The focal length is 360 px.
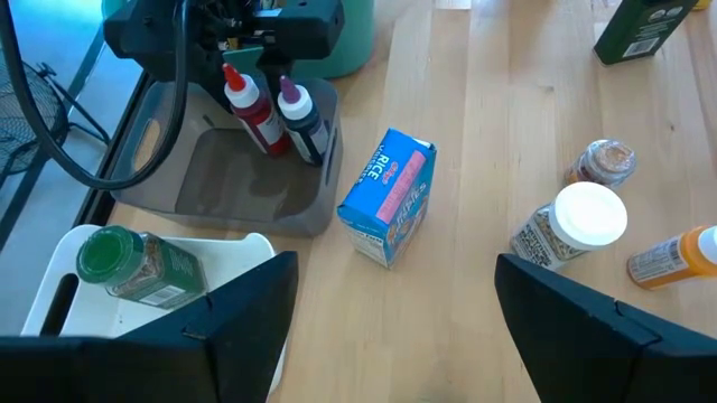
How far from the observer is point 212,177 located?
1.338 ft

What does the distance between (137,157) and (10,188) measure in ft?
5.694

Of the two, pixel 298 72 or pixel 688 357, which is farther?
pixel 298 72

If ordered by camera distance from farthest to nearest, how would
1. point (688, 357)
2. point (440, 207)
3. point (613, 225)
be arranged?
point (440, 207) > point (613, 225) > point (688, 357)

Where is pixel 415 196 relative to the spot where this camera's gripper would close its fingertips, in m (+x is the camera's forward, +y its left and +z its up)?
(0.167, -0.030, 0.026)

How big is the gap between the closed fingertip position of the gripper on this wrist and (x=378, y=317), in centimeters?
23.8

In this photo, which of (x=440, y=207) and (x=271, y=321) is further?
(x=440, y=207)

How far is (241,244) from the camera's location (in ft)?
1.026

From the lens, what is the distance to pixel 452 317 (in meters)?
0.324

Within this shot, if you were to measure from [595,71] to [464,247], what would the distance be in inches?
10.07

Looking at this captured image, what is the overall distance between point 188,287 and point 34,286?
1.493 metres

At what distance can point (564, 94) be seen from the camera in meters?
0.393

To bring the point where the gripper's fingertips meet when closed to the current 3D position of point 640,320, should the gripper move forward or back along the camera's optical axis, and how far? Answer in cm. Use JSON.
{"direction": "back", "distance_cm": 4.4}

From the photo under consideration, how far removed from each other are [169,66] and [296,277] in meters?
0.216

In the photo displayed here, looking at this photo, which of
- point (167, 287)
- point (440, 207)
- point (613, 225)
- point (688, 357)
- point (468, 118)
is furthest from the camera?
point (468, 118)

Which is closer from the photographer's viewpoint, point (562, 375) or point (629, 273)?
point (562, 375)

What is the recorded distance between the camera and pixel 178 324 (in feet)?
0.207

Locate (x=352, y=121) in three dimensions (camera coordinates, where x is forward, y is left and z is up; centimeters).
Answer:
(41.4, 1.1, 9.6)

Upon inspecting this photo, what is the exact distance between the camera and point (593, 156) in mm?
308

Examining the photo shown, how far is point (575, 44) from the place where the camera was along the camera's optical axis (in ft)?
1.366

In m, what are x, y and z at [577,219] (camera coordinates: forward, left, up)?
(0.236, -0.141, -0.010)

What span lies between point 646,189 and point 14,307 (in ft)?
6.143

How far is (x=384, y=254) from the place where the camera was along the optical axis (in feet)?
0.950

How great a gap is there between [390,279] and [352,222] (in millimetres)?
116

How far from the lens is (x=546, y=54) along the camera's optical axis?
0.416m

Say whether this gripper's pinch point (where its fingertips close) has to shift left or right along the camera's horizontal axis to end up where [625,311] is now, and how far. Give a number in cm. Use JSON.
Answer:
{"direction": "right", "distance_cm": 4.1}

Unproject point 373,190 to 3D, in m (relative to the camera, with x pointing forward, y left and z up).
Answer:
(0.239, -0.008, 0.009)
